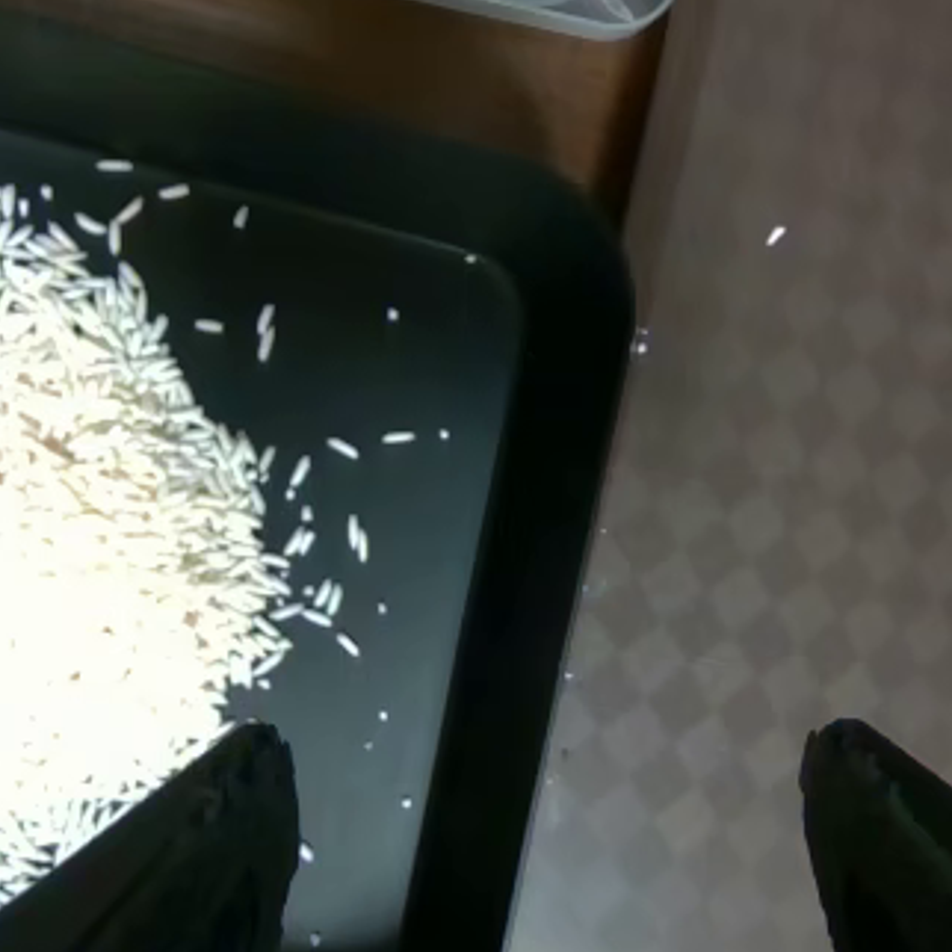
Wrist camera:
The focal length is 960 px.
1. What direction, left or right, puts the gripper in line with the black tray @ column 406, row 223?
left
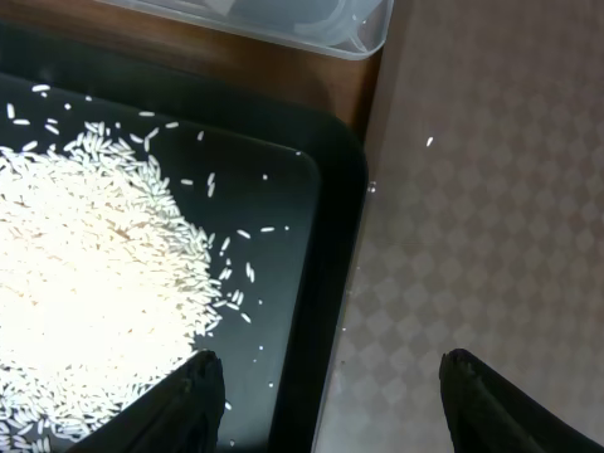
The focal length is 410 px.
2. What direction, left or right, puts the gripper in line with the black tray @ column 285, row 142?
left
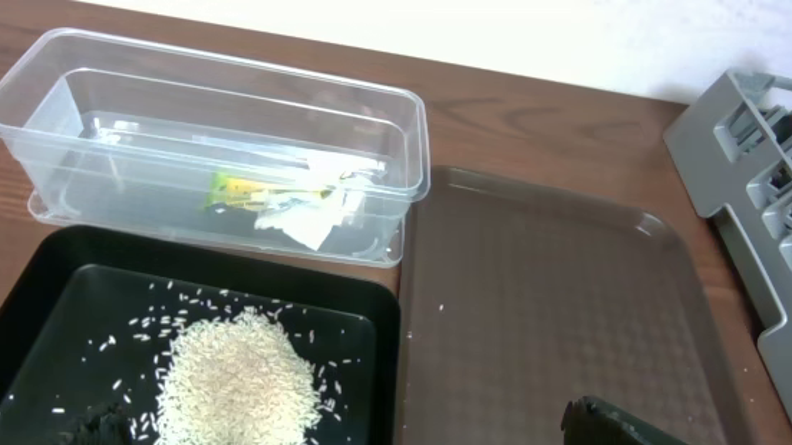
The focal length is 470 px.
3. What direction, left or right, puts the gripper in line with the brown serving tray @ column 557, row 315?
right
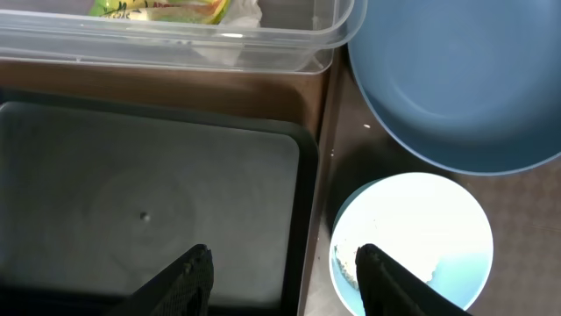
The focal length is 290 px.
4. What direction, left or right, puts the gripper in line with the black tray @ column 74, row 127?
left
